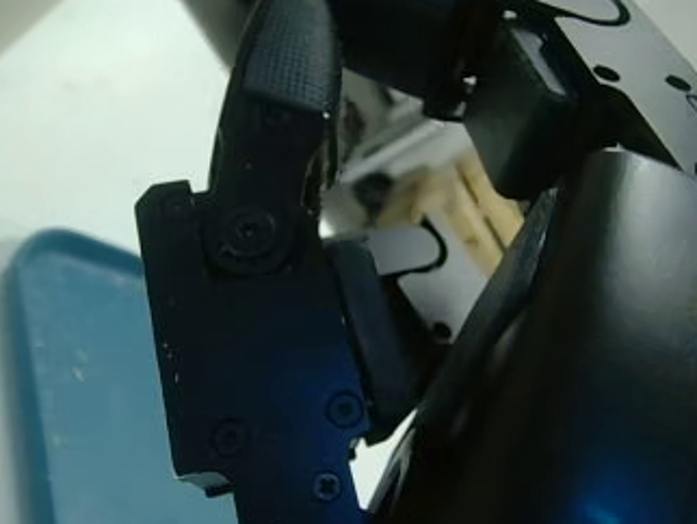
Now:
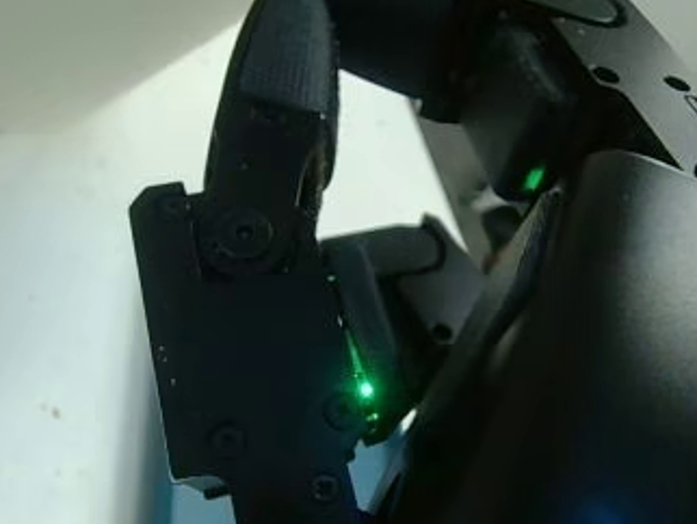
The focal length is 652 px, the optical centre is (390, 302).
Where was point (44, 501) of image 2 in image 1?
out of view
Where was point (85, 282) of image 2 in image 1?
out of view
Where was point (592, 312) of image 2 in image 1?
on the gripper
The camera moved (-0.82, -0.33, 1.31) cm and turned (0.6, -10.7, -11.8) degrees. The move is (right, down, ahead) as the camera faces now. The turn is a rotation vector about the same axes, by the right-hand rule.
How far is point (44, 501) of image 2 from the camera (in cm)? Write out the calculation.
Match in image 1: out of view, so can't triangulate
Depth by eye ≈ 16.3 cm
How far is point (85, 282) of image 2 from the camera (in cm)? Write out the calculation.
Match in image 1: out of view, so can't triangulate
Depth by eye ≈ 18.9 cm
